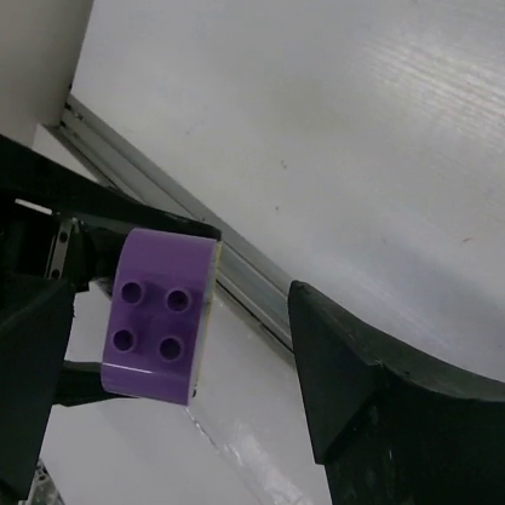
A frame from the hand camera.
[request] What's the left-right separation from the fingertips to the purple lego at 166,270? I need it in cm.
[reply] left 0.4 cm
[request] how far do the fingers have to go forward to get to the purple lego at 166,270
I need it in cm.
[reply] 0.8 cm
